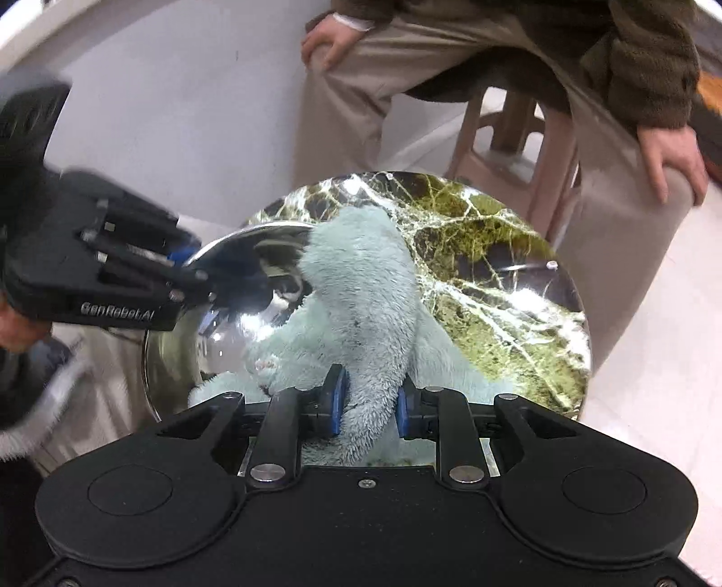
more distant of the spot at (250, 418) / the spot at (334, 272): The spot at (334, 272).
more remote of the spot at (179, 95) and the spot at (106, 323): The spot at (179, 95).
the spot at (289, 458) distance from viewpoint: 2.4 inches.
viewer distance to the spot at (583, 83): 14.1 inches.
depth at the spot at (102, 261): 4.3 inches.
